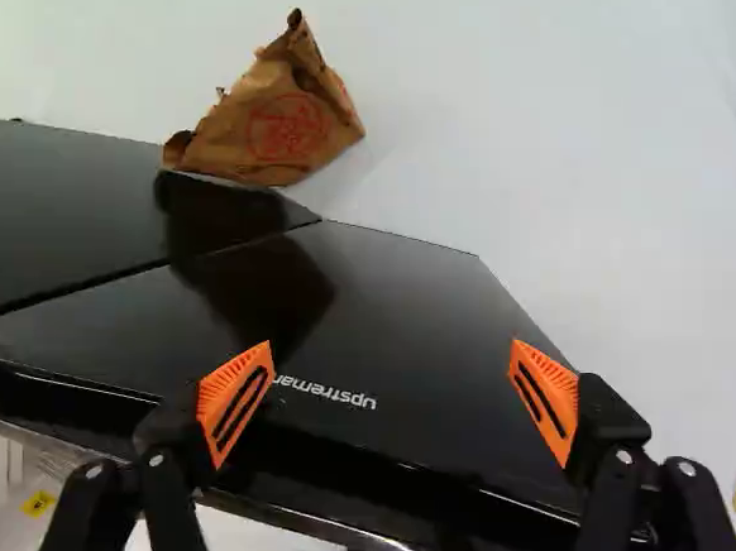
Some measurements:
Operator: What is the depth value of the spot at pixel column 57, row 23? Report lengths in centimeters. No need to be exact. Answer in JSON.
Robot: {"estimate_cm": 95}
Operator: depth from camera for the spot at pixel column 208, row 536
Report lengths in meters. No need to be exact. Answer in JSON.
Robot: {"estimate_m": 1.43}
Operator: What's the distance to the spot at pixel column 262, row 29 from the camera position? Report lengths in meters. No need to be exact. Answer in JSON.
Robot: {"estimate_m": 0.86}
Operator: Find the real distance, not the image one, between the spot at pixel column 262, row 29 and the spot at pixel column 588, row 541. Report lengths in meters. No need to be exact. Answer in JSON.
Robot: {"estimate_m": 1.14}
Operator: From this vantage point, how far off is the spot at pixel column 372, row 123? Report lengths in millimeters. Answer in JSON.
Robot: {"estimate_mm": 866}
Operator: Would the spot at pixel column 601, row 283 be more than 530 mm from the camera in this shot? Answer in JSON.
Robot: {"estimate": true}
